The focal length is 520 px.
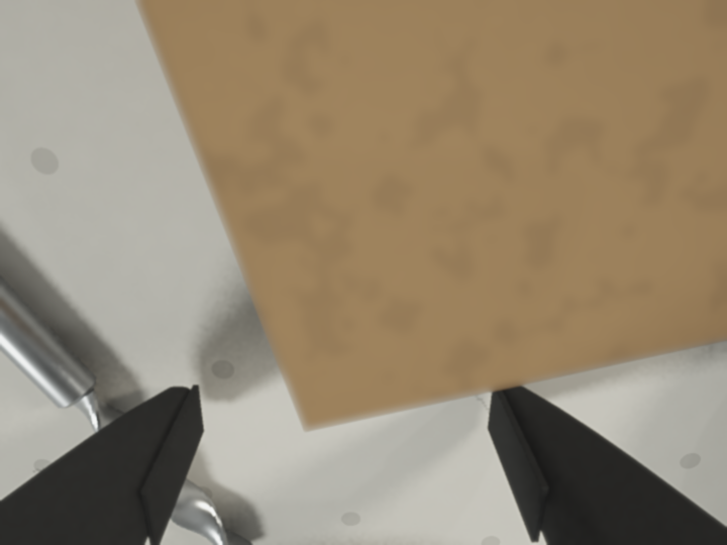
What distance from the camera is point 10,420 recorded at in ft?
0.39

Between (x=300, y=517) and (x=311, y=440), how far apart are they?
2.5 centimetres

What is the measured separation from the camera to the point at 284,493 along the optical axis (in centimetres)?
12.8

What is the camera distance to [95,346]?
11.0 centimetres

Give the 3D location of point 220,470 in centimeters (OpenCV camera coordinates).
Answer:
(-3.4, 4.7, 12.4)

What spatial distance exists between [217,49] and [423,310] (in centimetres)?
1.9

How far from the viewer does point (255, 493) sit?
0.418ft

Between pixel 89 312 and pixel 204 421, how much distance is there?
0.113 feet

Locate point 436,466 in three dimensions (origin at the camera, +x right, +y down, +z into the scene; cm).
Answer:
(1.7, 4.6, 12.5)

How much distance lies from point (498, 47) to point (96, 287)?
99 millimetres

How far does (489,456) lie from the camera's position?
124 millimetres

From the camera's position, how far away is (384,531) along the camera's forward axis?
0.437ft

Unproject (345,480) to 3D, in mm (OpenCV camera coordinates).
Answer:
(-4, 50, 126)

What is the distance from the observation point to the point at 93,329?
0.356 feet

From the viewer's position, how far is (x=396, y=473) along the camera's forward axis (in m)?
0.12

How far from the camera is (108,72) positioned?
0.09 m
